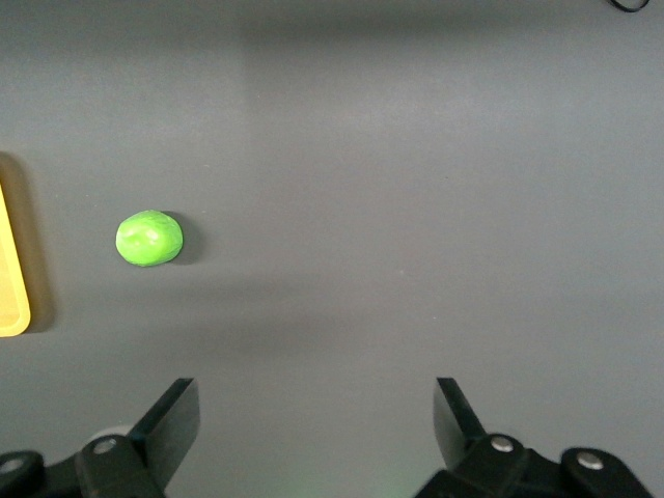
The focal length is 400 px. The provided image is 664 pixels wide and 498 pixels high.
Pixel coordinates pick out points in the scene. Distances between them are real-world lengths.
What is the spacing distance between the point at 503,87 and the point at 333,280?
34.7 centimetres

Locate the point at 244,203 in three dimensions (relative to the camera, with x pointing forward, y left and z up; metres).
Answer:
(0.560, 0.126, 0.065)

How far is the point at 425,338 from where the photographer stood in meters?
0.601

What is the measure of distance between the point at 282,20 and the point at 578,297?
0.566m

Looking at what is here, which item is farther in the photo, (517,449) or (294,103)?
(294,103)

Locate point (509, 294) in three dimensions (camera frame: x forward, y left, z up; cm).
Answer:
(58.6, -25.7, -6.4)

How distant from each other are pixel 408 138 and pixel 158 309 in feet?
1.430

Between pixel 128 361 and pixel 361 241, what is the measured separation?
40.1 cm

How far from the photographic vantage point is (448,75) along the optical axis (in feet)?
1.719

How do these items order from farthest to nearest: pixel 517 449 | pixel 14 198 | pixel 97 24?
pixel 14 198 → pixel 97 24 → pixel 517 449

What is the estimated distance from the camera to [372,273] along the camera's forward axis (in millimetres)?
580

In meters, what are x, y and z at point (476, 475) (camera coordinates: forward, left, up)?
(0.092, -0.033, -0.052)

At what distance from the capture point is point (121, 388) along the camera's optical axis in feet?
2.035

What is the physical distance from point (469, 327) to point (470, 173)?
0.739 ft

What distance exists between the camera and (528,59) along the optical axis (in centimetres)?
51.9

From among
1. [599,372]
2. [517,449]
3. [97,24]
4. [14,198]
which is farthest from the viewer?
[599,372]

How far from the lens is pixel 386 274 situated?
0.580 m

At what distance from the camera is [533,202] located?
0.558 m

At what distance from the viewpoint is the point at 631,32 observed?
20.18 inches

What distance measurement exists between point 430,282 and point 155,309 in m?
0.407

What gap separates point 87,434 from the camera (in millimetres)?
637

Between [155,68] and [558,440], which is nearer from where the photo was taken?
[155,68]

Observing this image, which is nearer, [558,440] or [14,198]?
[14,198]
